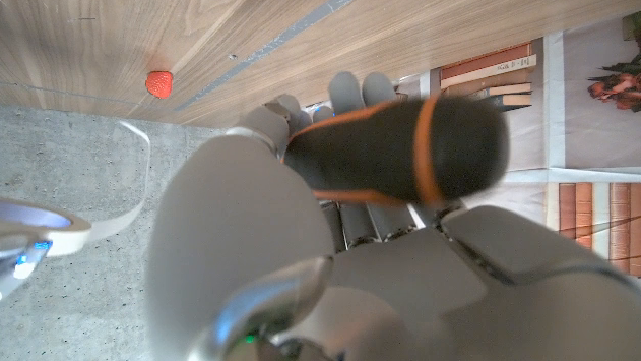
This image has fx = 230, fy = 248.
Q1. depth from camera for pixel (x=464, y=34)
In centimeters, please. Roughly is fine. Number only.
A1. 33

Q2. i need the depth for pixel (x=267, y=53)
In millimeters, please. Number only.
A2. 361

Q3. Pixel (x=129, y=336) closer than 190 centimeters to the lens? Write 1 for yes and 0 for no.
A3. 1

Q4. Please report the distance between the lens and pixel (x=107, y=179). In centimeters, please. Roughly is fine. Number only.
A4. 71

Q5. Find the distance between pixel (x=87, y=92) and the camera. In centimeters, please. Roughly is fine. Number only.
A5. 50

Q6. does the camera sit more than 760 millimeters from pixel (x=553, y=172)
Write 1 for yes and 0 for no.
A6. 0

